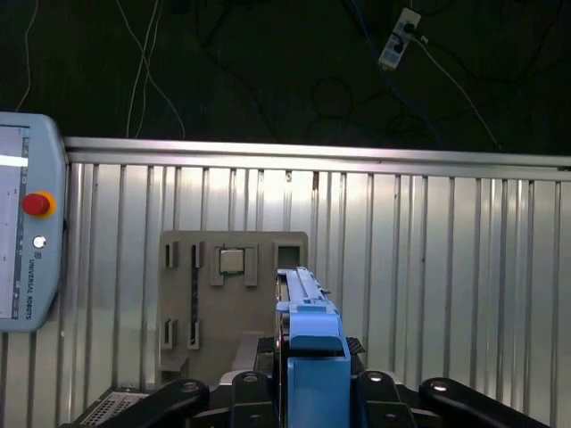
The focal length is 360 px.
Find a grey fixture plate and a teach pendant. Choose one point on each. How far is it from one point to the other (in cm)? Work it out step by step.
Grey fixture plate: pixel (231, 312), depth: about 50.0 cm
Teach pendant: pixel (22, 259), depth: about 47.4 cm
Gap in the image plane: about 29.0 cm
Depth gap = 50.0 - 47.4 = 2.6 cm
Straight-line distance = sqrt(gap in the image plane^2 + depth gap^2) = sqrt(29.0^2 + 2.6^2) = 29.1 cm
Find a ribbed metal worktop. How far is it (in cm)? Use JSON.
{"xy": [446, 268], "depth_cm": 51.8}
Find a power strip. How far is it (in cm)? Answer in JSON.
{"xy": [400, 37], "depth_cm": 135.2}
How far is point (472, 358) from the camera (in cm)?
51.5
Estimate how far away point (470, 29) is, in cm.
137.6
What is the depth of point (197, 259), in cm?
48.0
